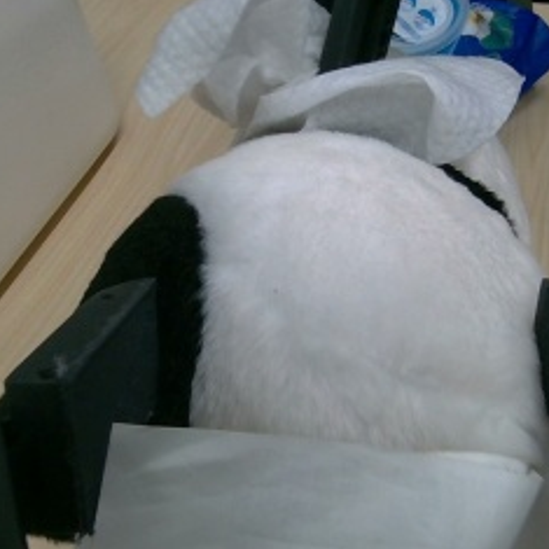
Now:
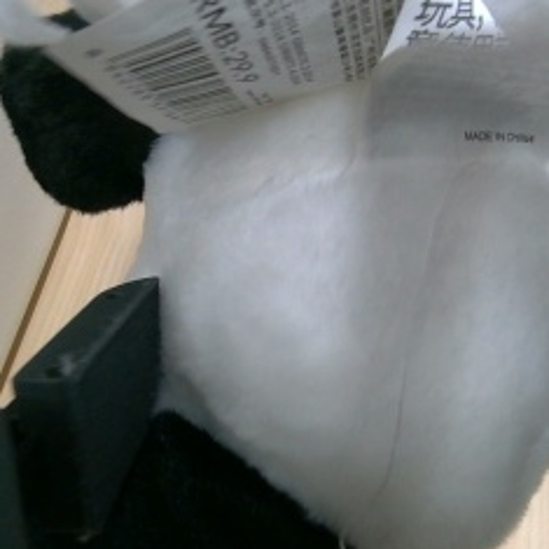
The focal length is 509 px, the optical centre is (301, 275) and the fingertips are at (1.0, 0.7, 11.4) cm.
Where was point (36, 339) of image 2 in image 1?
[54, 249]
